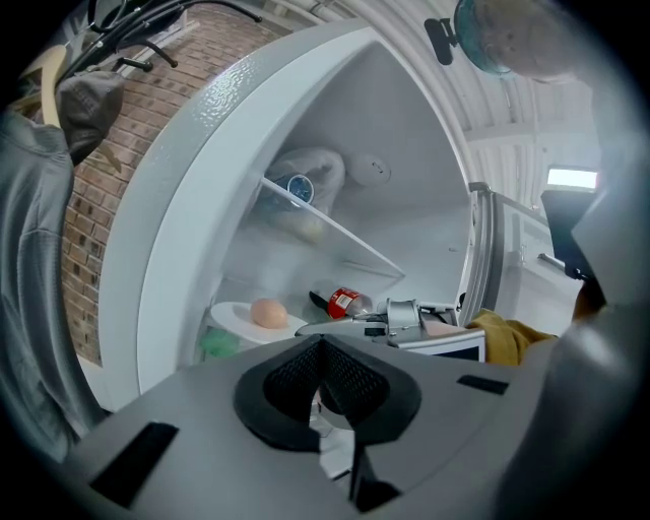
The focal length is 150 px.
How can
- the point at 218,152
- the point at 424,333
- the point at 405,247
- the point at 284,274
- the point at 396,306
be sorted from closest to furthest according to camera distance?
1. the point at 218,152
2. the point at 424,333
3. the point at 396,306
4. the point at 405,247
5. the point at 284,274

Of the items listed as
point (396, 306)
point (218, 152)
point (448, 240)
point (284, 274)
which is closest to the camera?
point (218, 152)

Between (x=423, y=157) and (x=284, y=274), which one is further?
(x=284, y=274)

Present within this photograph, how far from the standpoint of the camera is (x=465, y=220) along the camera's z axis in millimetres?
306

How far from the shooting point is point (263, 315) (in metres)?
0.192

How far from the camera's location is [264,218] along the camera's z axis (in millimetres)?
421

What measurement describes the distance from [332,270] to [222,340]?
43.2 centimetres

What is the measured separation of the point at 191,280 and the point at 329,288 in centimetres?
43.9

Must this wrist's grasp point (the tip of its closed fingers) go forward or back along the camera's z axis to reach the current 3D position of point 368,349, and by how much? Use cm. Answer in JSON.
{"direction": "back", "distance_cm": 2.9}

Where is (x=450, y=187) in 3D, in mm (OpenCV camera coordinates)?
(304, -176, 287)

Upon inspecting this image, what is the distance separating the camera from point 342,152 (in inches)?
12.77

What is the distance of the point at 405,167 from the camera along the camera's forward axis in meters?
0.299

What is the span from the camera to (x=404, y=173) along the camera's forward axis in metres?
0.318

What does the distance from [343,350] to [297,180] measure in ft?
0.890

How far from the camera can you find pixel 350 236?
0.264 m

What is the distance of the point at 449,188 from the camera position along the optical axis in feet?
0.956

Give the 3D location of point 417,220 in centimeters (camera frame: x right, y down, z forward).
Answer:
(28.3, -11.9, 41.4)

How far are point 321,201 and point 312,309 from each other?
14.39 inches

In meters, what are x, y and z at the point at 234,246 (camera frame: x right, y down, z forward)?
(-0.256, -0.040, 0.400)

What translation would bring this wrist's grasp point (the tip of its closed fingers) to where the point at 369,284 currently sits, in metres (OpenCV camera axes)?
(0.136, 0.025, 0.364)

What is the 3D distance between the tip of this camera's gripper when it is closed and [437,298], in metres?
0.333

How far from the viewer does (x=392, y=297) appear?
40.1cm

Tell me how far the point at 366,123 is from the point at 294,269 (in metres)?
0.448

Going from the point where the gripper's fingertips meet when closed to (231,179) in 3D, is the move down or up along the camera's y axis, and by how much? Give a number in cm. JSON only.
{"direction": "up", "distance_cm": 8.6}

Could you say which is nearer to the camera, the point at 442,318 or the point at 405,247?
the point at 442,318

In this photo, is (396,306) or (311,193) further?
(311,193)

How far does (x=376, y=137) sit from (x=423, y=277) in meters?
0.347
